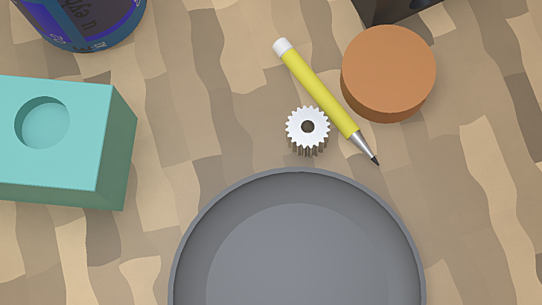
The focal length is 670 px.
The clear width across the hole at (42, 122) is 29mm.
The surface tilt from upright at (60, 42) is 0 degrees.
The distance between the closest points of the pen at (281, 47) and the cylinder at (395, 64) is 5mm.
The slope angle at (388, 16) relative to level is 90 degrees.
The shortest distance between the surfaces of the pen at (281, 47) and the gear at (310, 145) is 4mm.
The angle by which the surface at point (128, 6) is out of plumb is 0 degrees.
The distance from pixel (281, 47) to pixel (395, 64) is 70mm.
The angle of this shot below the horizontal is 74 degrees.
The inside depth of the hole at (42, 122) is 10mm.
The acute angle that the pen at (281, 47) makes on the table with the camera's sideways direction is 53 degrees.
